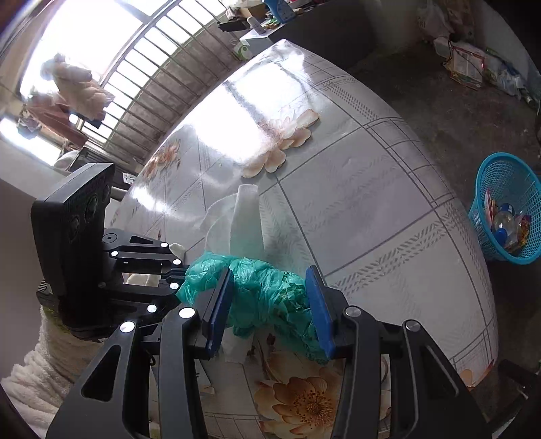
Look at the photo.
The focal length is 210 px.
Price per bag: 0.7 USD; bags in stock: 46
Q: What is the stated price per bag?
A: The stated price per bag is 0.7 USD.
Q: How long would a straight line from the crumpled teal plastic bag seen at [267, 290] to the point seen at [243, 220] be, in centimeters? Answer in JSON.
A: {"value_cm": 8}
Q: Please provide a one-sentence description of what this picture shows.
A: A black gripper with finger-like jaws is positioned at a crumpled teal plastic item on a light-coloured surface with a floral pattern, with a blue basket standing on the dark floor to the right.
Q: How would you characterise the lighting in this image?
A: Bright light enters from a barred window at the upper left, leaving a glare on the patterned surface.
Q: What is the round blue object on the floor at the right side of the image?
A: A plastic basket
Q: Can you tell me whether the surface at [351, 332] or the point seen at [243, 220] is closer to the camera? Answer in JSON.
A: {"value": "surface at [351, 332]"}
Q: Please tell me the depth of the crumpled teal plastic bag seen at [267, 290] as seen from the camera. Measure in centimeters. Answer in JSON.
A: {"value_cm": 11}
